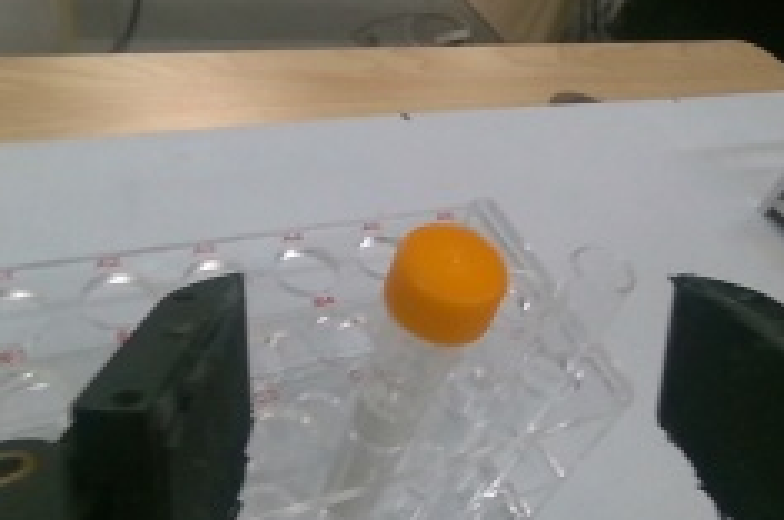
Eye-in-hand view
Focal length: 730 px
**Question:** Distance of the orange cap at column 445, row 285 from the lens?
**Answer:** 12.5 centimetres.

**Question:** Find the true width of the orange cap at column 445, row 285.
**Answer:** 2.0 centimetres.

